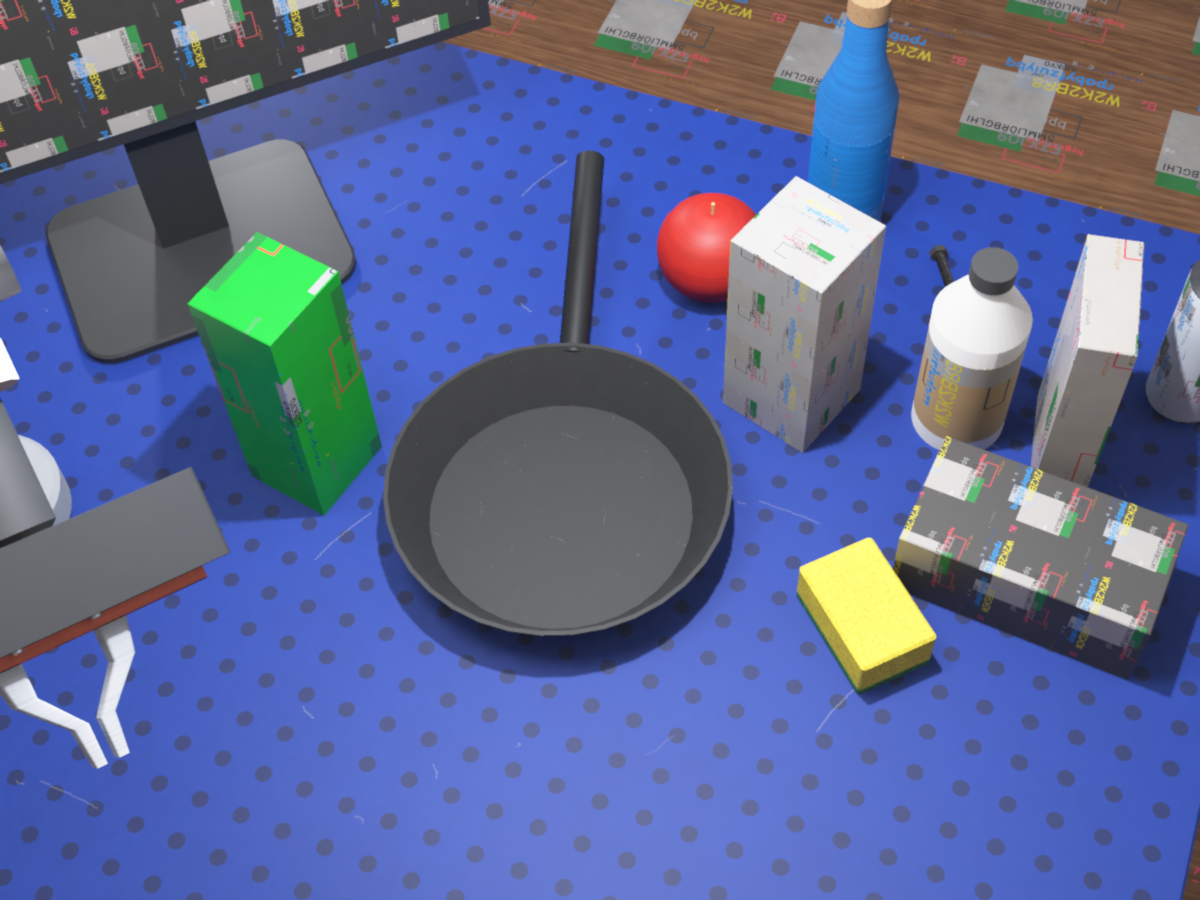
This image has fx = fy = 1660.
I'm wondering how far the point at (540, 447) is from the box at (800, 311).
roughly 0.232 m

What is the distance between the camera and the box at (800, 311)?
About 1.081 m from the camera.

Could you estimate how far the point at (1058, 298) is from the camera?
1.274 m.

